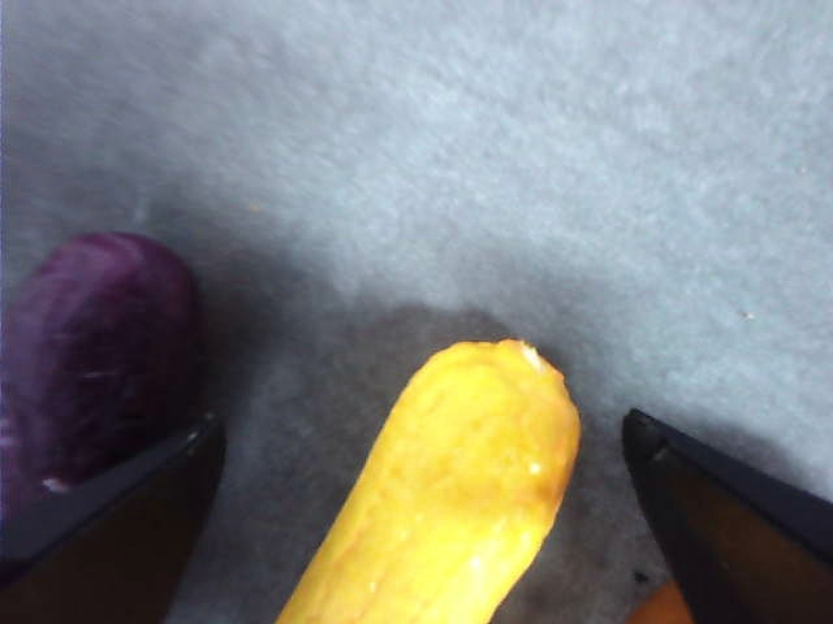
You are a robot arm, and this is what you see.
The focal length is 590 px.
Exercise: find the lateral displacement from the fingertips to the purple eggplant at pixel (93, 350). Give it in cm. left 7.2 cm
